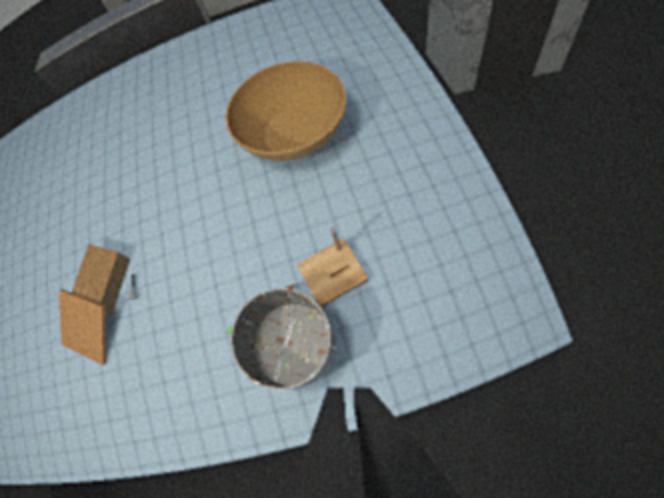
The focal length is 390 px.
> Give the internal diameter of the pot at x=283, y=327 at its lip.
Roughly 101 millimeters
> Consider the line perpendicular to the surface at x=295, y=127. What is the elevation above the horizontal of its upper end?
Roughly 90 deg
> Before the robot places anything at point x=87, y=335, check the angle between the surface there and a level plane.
Roughly 26 deg
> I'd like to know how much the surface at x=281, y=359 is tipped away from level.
Roughly 0 deg
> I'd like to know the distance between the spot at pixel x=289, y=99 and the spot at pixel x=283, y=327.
Roughly 341 millimeters
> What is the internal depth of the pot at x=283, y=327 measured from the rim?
Roughly 65 millimeters
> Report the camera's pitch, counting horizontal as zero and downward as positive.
Roughly 69 deg
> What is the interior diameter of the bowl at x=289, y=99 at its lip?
Roughly 162 millimeters
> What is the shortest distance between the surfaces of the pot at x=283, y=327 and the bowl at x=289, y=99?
Roughly 171 millimeters
